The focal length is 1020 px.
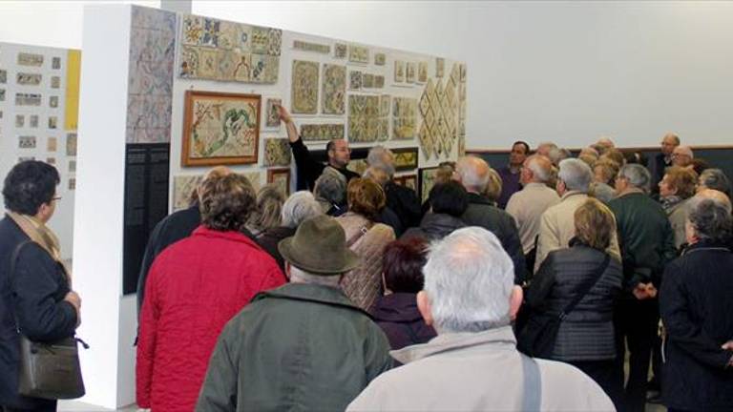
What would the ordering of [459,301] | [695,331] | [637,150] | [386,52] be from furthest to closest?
[637,150] → [386,52] → [695,331] → [459,301]

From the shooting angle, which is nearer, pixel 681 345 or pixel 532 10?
pixel 681 345

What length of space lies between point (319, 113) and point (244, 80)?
4.55ft

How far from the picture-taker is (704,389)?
5469 millimetres

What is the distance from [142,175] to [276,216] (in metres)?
1.80

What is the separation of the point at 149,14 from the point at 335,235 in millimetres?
4065

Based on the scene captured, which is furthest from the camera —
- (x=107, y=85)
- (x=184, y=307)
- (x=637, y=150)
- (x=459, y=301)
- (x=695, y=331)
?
(x=637, y=150)

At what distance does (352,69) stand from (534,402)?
810 centimetres

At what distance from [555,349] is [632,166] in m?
2.09

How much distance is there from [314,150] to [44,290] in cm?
512

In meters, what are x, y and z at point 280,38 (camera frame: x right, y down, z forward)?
(-0.74, -1.44, 8.78)

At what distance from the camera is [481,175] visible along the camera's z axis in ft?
23.4

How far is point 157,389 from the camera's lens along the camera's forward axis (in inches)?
179

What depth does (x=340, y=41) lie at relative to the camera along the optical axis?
10008mm

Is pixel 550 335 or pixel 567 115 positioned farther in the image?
pixel 567 115

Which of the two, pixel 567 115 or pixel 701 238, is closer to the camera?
pixel 701 238

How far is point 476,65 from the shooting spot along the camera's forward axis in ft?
54.5

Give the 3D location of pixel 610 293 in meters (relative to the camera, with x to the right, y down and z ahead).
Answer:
(1.41, 0.50, 5.89)

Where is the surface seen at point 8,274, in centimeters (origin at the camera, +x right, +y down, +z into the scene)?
(-159, 30, 454)

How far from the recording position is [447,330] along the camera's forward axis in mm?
2387

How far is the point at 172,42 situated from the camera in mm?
7465

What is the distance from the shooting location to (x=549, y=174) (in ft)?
26.3

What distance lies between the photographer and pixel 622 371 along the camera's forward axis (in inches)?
271
